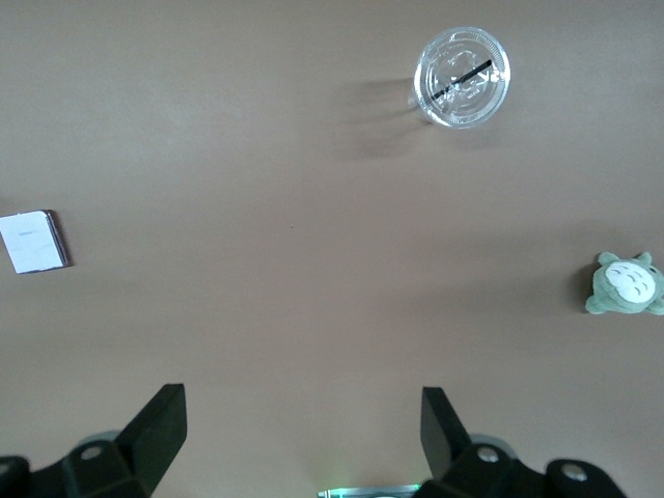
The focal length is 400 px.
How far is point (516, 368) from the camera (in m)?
0.64
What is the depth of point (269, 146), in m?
0.56
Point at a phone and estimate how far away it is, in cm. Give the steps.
Pixel: (33, 241)
Edges: (27, 212), (39, 270)
Size in the image = sqrt((39 - 27)**2 + (270 - 212)**2) = 59 px
Physical size ~ 8.5 cm
Distance = focal length * physical size / size in the image = 400 * 8.5 / 59 = 57.6 cm
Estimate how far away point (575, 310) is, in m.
0.62
